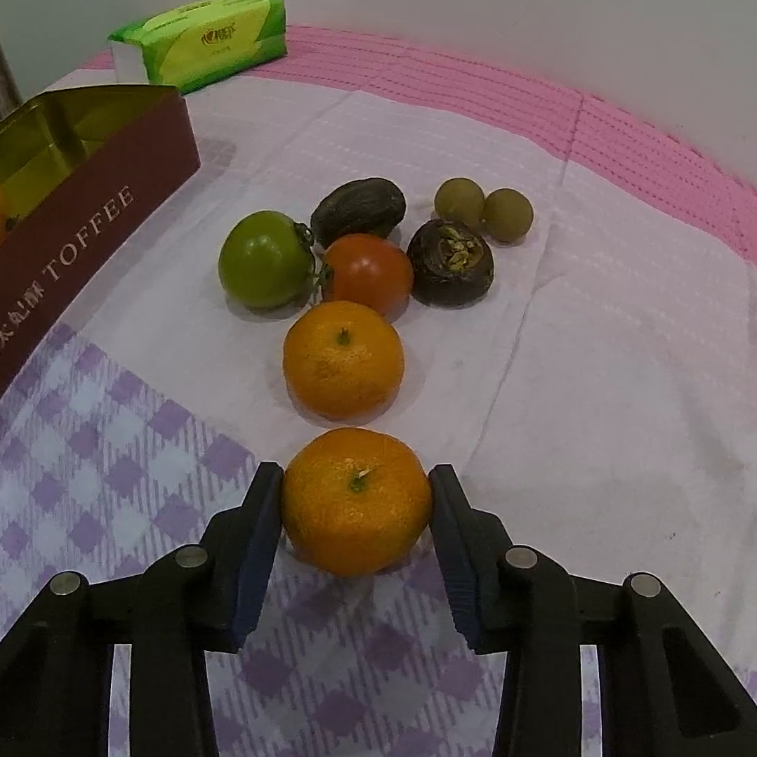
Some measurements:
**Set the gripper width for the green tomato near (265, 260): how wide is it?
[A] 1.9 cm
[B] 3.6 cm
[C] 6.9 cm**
B

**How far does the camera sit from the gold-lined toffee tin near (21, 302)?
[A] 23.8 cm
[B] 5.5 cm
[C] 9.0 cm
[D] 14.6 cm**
D

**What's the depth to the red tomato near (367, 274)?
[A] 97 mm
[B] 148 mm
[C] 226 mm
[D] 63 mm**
B

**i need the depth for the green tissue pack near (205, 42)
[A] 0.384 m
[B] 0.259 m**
B

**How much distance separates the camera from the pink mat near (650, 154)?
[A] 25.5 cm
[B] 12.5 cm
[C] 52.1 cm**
A

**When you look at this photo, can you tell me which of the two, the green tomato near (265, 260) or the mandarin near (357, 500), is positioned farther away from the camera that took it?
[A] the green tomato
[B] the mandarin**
A

